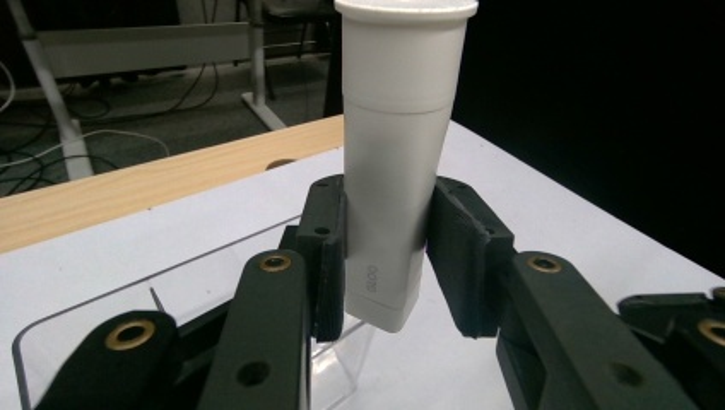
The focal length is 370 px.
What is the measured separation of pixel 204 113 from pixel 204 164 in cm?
141.8

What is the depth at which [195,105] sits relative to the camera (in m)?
1.72

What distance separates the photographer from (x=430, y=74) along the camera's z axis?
76mm

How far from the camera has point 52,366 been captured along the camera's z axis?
128 millimetres

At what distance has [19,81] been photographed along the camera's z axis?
4.863 feet

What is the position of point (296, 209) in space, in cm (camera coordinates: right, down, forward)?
(-6.1, 0.4, 34.4)

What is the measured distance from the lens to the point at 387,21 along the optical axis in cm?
6.9

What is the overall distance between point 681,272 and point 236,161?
467 millimetres

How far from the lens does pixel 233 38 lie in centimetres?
151.2

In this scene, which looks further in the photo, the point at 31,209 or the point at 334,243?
the point at 31,209

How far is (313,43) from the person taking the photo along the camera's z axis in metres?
2.45

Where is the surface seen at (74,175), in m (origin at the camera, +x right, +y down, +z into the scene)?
(-0.941, -0.099, 1.201)

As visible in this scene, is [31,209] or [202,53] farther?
[202,53]

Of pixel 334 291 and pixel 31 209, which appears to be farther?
pixel 31 209

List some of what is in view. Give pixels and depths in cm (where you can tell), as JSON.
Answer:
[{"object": "clear plastic rack", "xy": [88, 315]}, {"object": "white tube", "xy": [397, 171], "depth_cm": 8.8}]

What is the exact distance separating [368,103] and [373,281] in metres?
0.05

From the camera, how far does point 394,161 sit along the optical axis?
0.284 ft

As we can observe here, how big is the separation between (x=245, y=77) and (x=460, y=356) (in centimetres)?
205.0
